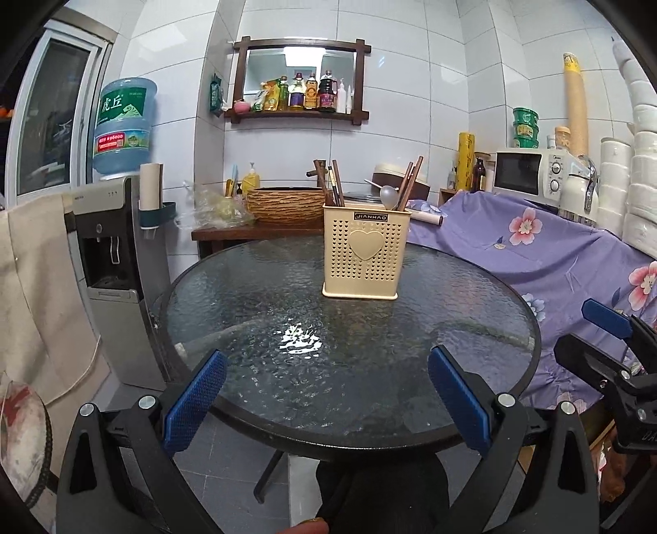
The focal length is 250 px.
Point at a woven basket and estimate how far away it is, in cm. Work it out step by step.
Position in the image: (270, 204)
Endpoints: (286, 187), (286, 224)
Apparent span = 224 − 187 = 37 px
Actual span ≈ 14.7 cm
Depth = focal length × actual span / apparent span = 250 × 14.7 / 37 = 99.3 cm
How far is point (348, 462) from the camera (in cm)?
17.9
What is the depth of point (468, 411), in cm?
6.9
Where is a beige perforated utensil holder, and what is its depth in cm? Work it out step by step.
Position in the image: (364, 236)
Endpoints: (324, 249), (403, 252)
Apparent span = √((403 − 324)² + (252 − 249)²) = 79 px
Actual span ≈ 13.1 cm
Depth = focal length × actual span / apparent span = 250 × 13.1 / 79 = 41.5 cm
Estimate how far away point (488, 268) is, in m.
0.759
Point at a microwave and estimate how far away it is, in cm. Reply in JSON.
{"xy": [528, 164], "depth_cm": 76.3}
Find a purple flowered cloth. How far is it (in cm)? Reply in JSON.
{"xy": [484, 223], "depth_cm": 94.4}
